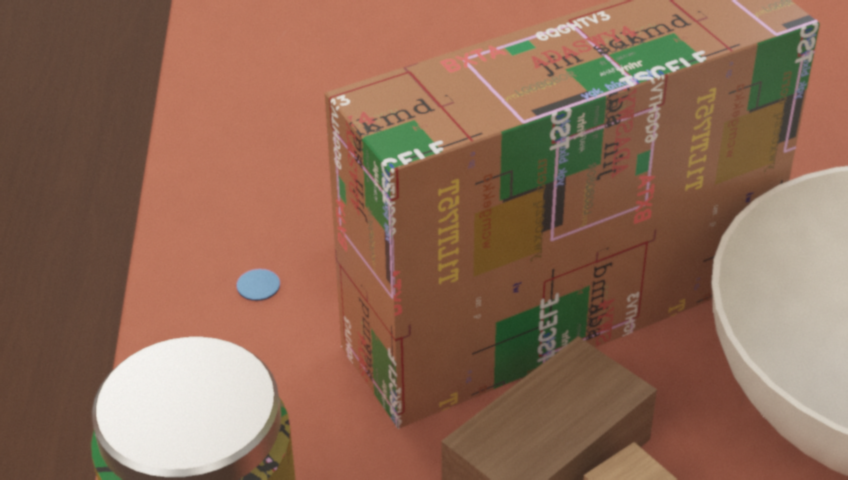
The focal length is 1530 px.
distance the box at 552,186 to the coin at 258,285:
19.6 cm.
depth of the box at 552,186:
67.9 cm.
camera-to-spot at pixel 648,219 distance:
72.7 cm.
